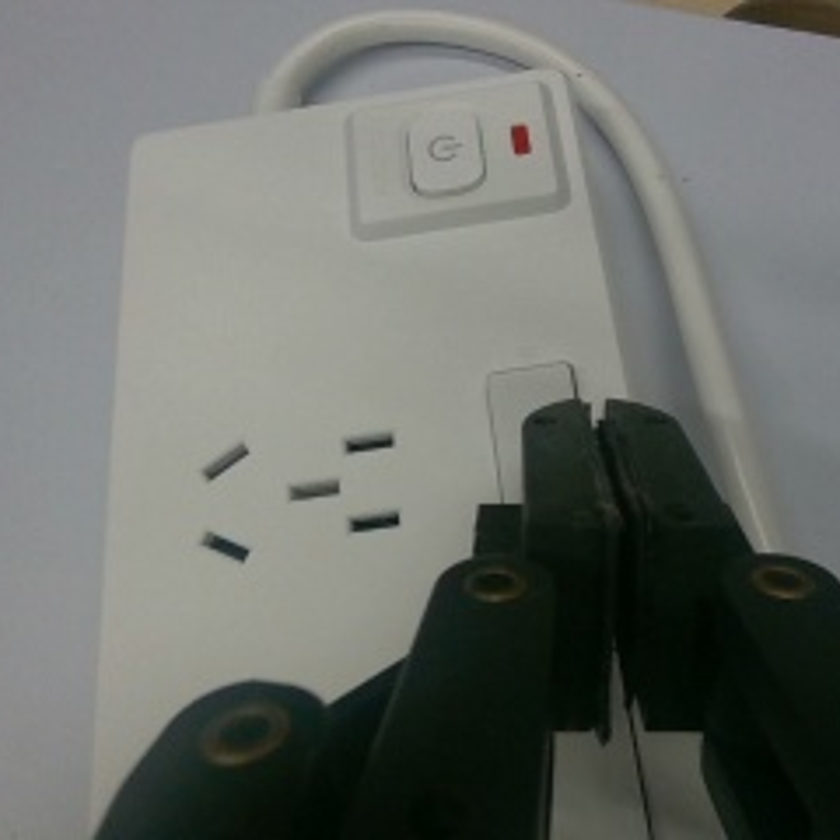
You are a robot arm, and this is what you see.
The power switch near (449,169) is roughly 1.3cm across.
